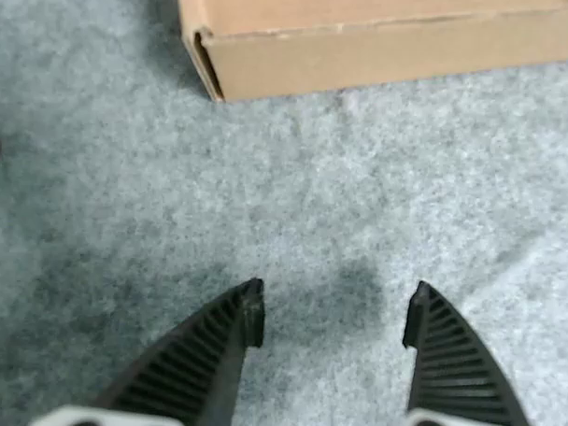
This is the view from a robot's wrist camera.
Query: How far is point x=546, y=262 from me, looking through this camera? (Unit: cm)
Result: 13.7 cm
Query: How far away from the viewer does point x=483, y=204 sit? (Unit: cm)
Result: 14.0 cm
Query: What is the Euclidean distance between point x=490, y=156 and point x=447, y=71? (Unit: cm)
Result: 3.2 cm
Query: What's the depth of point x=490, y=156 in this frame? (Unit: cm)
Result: 14.2 cm
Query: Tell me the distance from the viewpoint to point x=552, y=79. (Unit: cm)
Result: 14.5 cm
